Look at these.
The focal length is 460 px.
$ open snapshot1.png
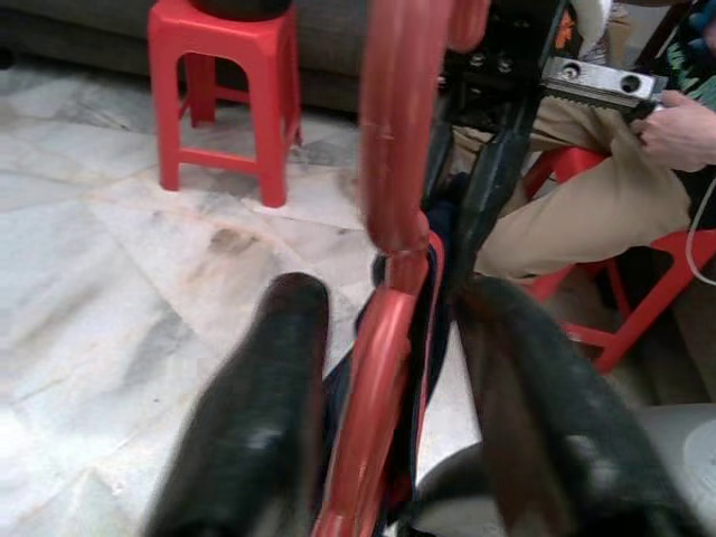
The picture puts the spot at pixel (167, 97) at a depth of 1.00 metres.
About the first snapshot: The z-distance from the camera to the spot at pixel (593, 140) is 0.83 metres.
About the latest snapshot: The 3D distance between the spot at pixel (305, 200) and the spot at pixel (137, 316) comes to 0.54 metres.
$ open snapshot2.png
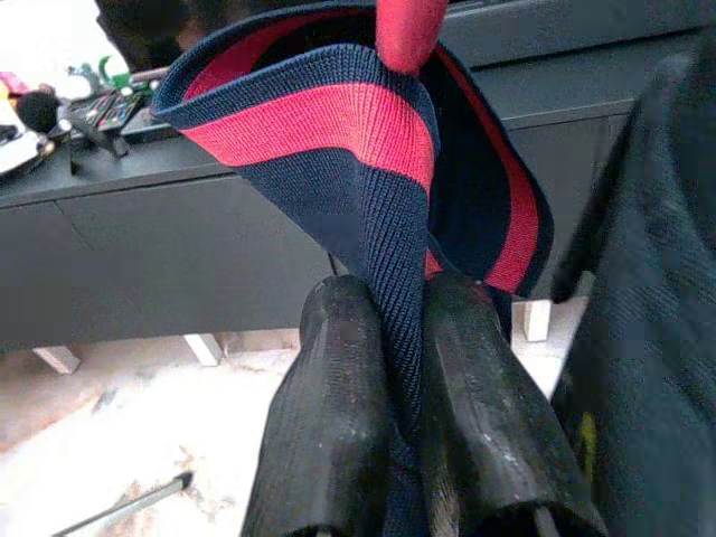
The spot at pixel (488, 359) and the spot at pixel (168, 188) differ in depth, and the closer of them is the spot at pixel (488, 359).
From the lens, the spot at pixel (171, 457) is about 0.88 metres away.
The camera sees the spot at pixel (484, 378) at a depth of 0.06 metres.
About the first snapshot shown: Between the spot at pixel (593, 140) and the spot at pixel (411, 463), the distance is 0.85 metres.
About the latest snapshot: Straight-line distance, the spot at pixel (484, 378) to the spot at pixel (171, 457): 0.98 metres.
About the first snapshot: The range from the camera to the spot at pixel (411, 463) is 0.14 metres.
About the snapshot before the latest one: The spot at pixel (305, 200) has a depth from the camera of 1.27 metres.
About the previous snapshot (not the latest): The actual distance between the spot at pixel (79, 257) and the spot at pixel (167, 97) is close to 0.40 metres.
